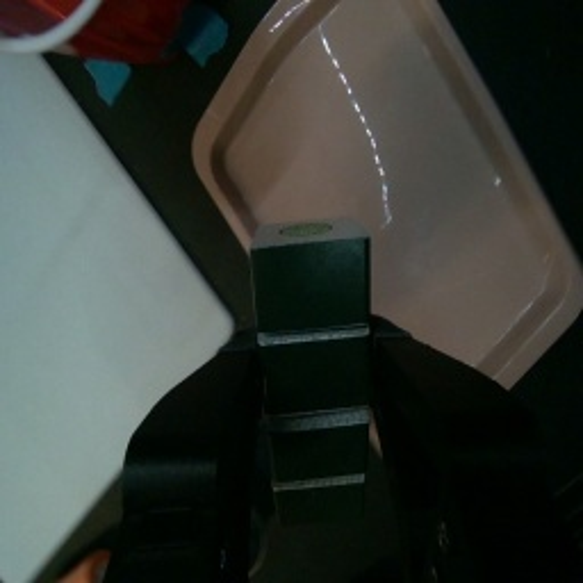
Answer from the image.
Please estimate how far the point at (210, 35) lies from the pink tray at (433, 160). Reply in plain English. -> The point at (210, 35) and the pink tray at (433, 160) sit about 14.4 centimeters from each other.
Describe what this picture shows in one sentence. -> A gripper holds a dark, block-like stack with pale bands over a dark surface, with a pinkish tray, a flat white object and part of something red nearby.
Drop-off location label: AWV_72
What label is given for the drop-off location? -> The drop-off location is labelled AWV_72.
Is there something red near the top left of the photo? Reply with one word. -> Yes
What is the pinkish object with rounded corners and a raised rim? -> A tray
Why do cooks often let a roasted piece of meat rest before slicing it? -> Resting helps the meat keep more of its juices when it is cut.
